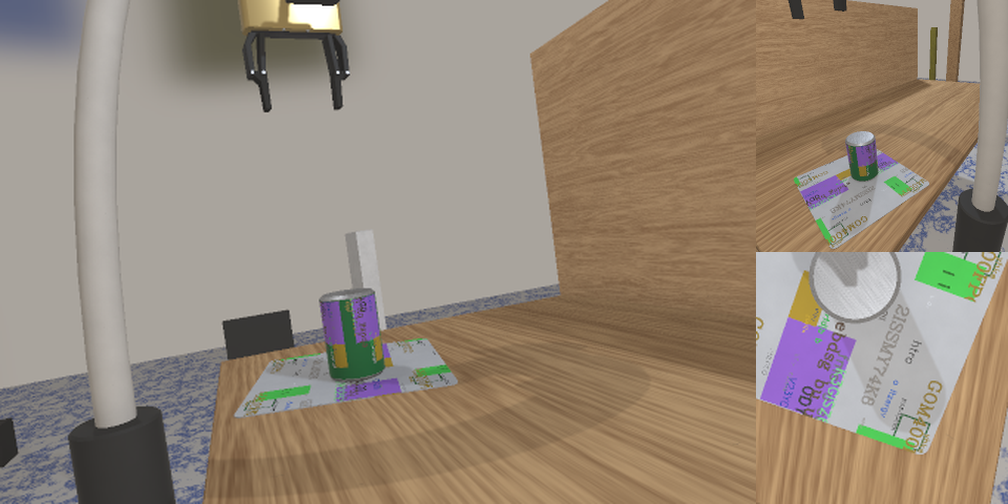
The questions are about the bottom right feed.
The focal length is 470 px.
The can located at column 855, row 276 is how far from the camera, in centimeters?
36.4 centimeters

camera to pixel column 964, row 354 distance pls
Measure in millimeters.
500 millimeters

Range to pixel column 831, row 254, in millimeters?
358 millimeters

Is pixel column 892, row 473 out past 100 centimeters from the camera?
no

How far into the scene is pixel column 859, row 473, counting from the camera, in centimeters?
52.4 centimeters

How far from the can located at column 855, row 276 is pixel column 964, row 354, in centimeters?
18.1 centimeters

